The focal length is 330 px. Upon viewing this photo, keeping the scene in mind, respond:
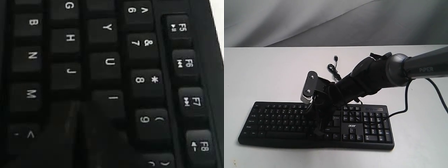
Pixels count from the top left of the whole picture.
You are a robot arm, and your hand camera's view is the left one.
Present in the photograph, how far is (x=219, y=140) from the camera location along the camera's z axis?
0.16 meters

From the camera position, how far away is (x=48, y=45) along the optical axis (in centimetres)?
16.2

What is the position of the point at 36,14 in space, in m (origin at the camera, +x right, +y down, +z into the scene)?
(-0.038, -0.036, 0.166)

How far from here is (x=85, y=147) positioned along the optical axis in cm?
9.0

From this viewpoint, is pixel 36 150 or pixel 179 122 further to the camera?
pixel 179 122

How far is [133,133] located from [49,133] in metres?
0.07

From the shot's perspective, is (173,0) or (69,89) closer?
(69,89)

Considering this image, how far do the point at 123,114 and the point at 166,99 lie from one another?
0.072 ft

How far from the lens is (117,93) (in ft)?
0.51

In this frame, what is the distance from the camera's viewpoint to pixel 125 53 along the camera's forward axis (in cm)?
16.4

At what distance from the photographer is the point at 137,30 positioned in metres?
0.17

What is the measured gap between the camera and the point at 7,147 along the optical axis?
0.14 meters

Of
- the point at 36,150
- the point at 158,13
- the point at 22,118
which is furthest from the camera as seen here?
the point at 158,13

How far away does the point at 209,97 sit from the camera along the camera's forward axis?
163 mm

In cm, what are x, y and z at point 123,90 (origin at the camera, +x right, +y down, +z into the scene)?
(0.5, 0.3, 15.9)

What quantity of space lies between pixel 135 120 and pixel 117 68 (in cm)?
2.6

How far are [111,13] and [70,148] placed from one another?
4.05 inches

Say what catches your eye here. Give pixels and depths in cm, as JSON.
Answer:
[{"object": "keyboard", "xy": [67, 7], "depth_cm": 16.9}]
